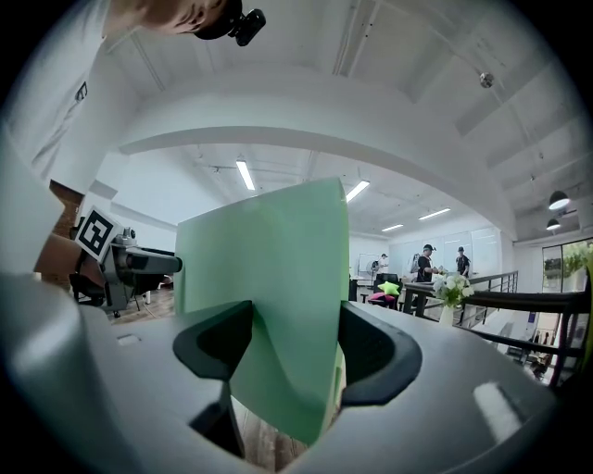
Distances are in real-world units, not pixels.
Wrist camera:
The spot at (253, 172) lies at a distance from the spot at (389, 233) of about 635cm.
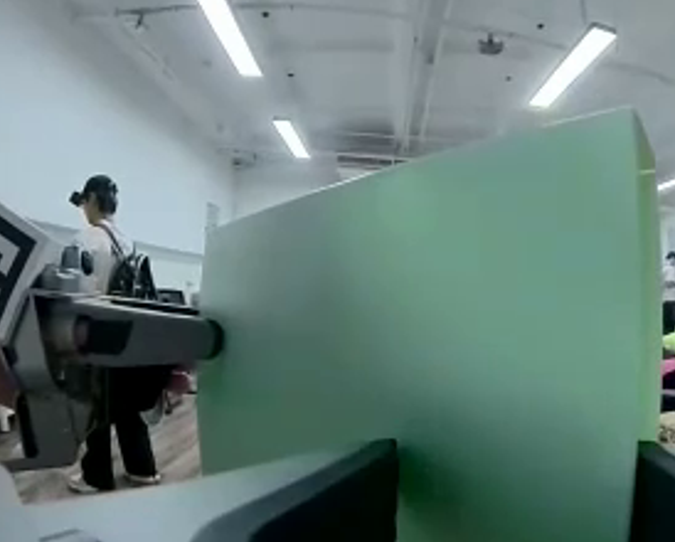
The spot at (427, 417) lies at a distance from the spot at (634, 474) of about 5cm.
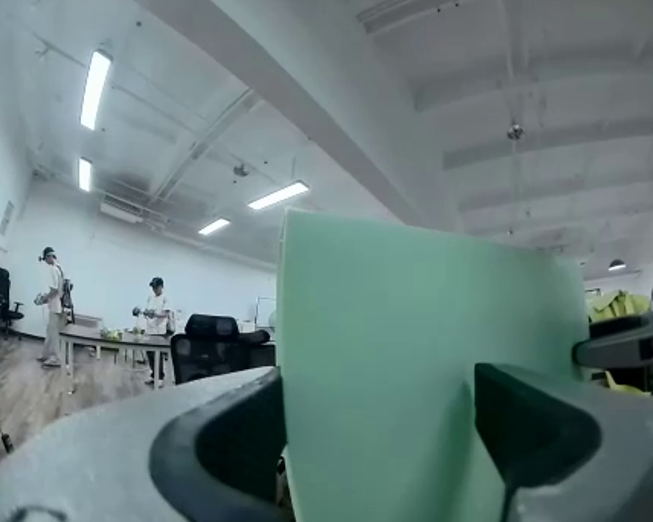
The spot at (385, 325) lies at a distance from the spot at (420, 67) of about 292cm.
